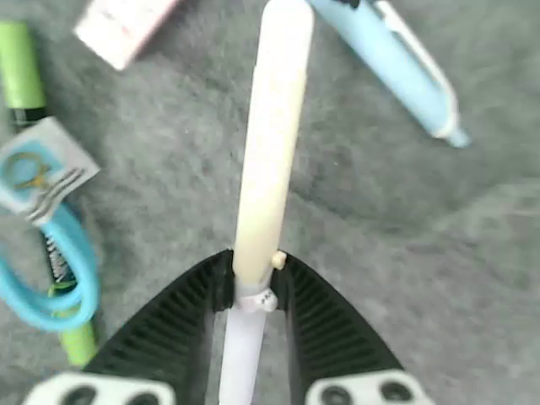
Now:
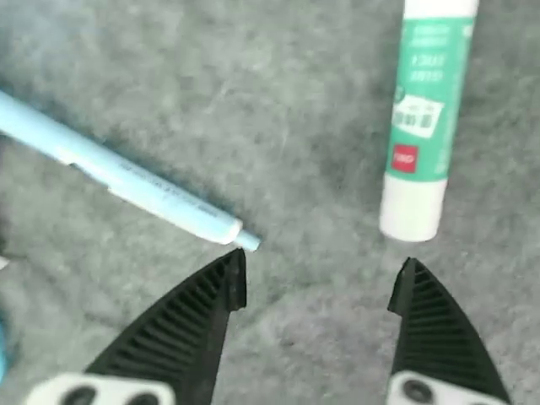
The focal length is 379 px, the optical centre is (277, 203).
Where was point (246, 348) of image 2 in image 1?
[428, 240]
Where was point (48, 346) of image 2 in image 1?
[206, 202]
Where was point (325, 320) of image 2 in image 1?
[525, 219]
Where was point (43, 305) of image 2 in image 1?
[219, 149]
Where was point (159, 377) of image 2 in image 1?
on the gripper
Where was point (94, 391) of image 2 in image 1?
on the gripper
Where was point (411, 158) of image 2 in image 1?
out of view
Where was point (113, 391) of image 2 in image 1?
on the gripper
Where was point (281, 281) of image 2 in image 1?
[498, 163]
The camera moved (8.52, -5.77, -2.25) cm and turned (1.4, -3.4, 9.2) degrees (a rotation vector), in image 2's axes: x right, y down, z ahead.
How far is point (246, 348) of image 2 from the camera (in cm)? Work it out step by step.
Match in image 1: (428, 240)
Lens distortion: small
Corrected for the turn = (428, 240) rotated by (-1.4, 3.4, -9.2) degrees = (460, 223)
Disparity in x = 460 - 246 = 214 px
Pixels from centre = 460 - 277 = 183 px
Depth = (focal length · move right - pixels from centre · move ahead) / disparity = (379 · 8.52 - 183 · (-2.25)) / 214 = (3229.08 - (-411.75)) / 214 = 3640.83 / 214 = 17.0 cm
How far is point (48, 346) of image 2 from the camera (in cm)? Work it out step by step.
Match in image 1: (206, 202)
Lens distortion: small
Corrected for the turn = (206, 202) rotated by (-1.4, 3.4, -9.2) degrees = (230, 221)
Disparity in x = 230 - 48 = 182 px
Pixels from centre = 230 - 277 = -47 px
Depth = (focal length · move right - pixels from centre · move ahead) / disparity = (379 · 8.52 - (-47) · (-2.25)) / 182 = (3229.08 - 105.75) / 182 = 3123.33 / 182 = 17.2 cm
